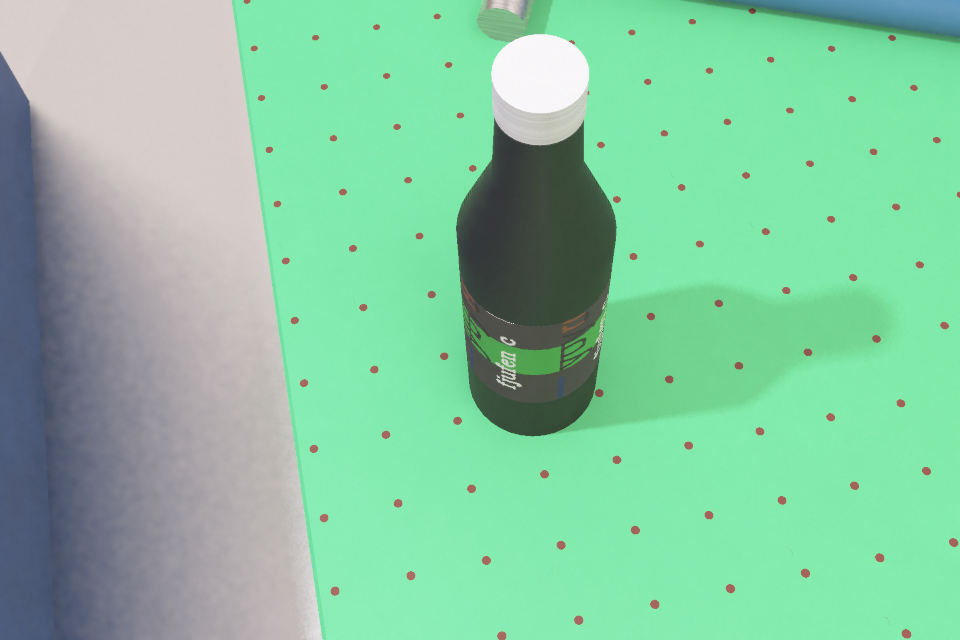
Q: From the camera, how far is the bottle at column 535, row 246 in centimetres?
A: 43.9 centimeters
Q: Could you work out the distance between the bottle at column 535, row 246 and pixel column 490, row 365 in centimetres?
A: 9.7 centimeters
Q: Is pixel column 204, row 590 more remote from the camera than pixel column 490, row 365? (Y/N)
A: Y
